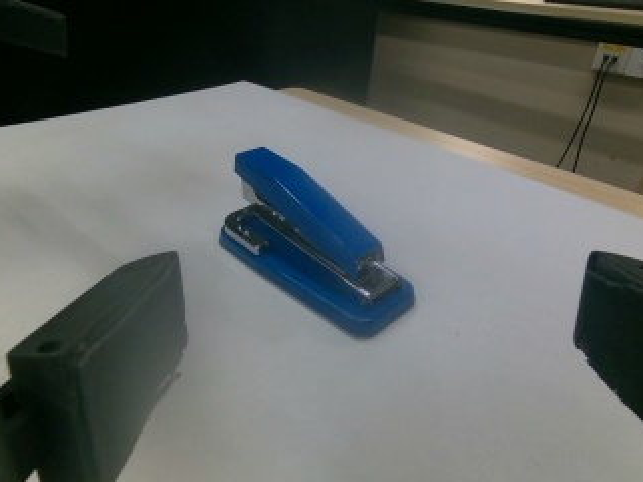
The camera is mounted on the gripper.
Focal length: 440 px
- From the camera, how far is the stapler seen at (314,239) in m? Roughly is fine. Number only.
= 0.24
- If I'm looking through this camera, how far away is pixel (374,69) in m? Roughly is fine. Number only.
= 1.59
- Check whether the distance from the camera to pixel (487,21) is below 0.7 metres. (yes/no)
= no
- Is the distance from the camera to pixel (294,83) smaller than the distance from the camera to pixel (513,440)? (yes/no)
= no
